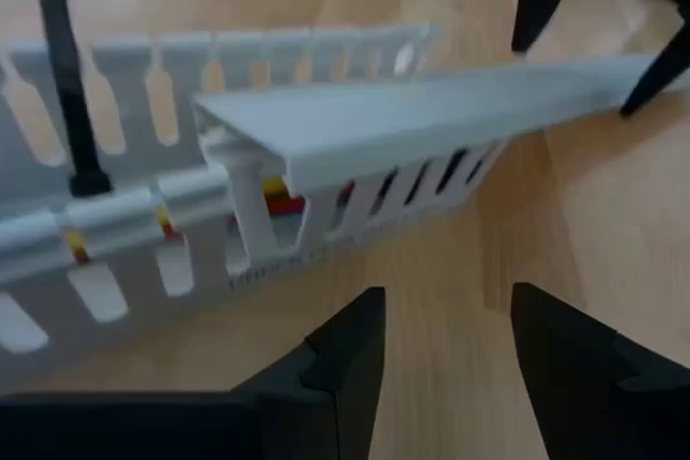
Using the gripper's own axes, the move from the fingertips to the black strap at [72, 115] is 8.3 centimeters to the left, 4.9 centimeters up and 0.5 centimeters back.
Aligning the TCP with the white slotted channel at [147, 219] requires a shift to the left.
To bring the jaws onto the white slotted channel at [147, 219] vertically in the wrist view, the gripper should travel 3.2 centimeters up.
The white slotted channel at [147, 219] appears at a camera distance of 7.6 centimeters.
